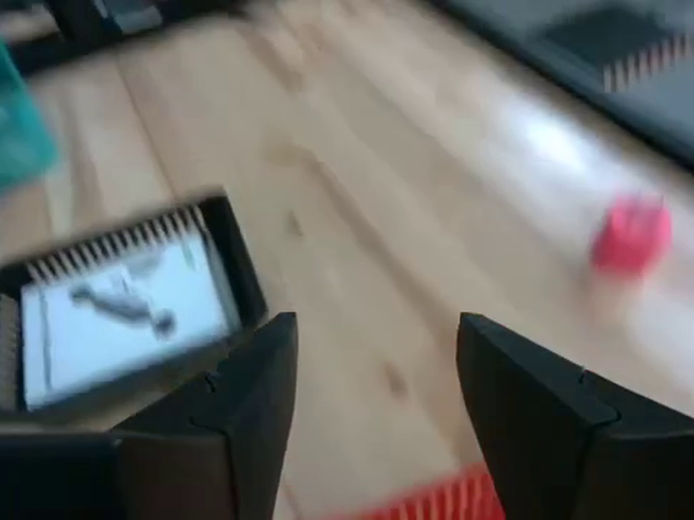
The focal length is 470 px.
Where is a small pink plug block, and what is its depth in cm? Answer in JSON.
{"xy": [635, 237], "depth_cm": 28.1}
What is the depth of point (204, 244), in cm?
31.1
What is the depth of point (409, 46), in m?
0.50
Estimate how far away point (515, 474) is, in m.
0.08
